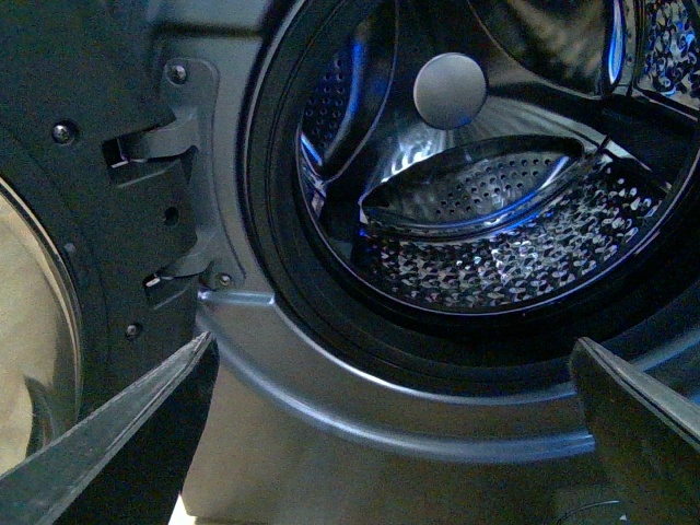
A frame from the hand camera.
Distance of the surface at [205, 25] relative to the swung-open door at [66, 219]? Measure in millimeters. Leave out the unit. 128
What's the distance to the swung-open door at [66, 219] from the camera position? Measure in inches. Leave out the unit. 8.0
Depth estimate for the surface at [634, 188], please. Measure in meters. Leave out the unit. 0.614
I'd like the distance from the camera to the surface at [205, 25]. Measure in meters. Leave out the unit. 0.239
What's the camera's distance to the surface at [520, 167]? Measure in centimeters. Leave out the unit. 74.1
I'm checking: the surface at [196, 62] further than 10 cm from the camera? Yes
